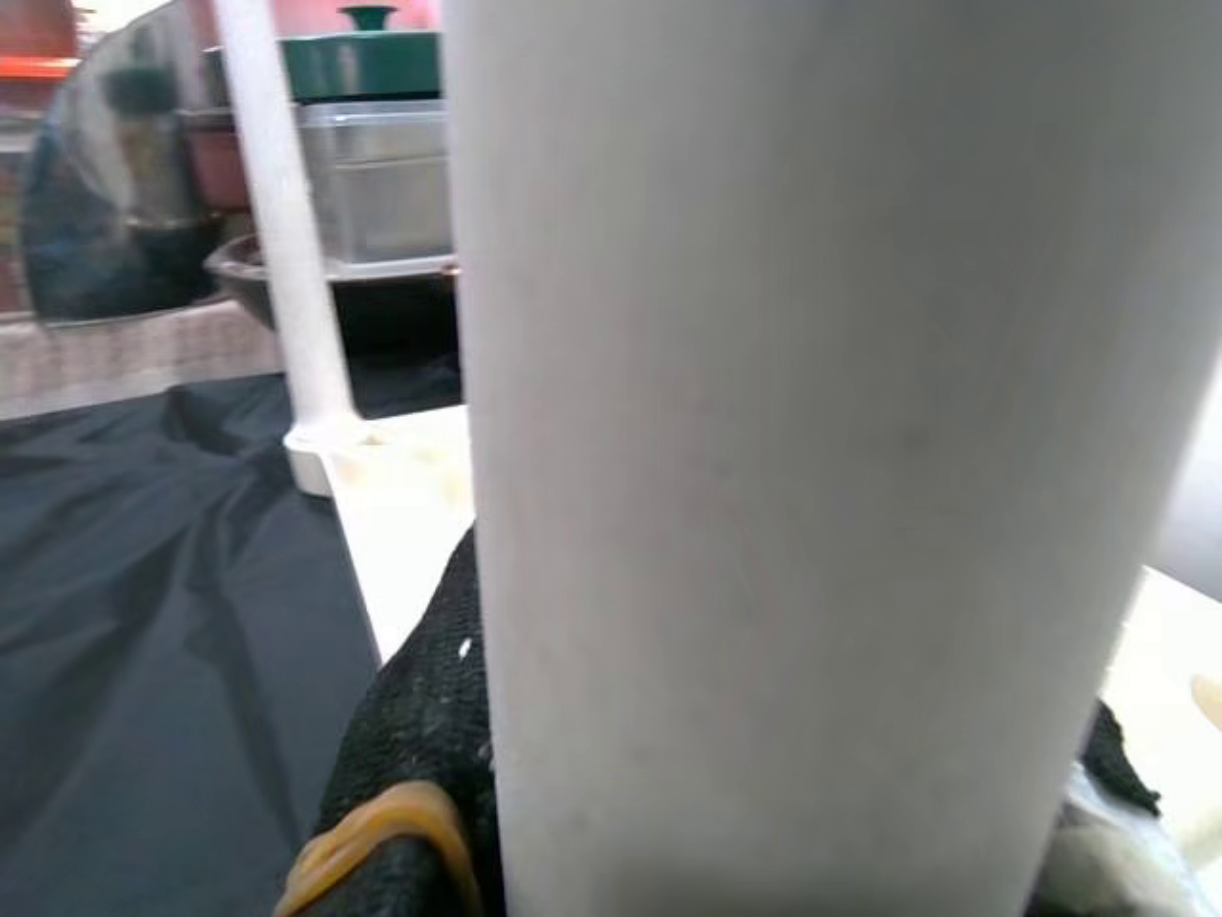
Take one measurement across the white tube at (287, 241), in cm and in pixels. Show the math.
Real size: about 2.6 cm
Opposite edges: (260, 246), (318, 236)
Size in pixels = sqrt((318 - 260)^2 + (246 - 236)^2) = 59 px
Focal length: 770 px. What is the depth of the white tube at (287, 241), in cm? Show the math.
Distance = focal length * real size / size in pixels = 770 * 2.6 / 59 = 33.9 cm
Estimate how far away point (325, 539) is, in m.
0.358
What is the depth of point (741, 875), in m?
0.061
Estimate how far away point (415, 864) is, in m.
0.059
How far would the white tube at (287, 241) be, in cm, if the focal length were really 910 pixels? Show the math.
Distance = focal length * real size / size in pixels = 910 * 2.6 / 59 = 40.1 cm
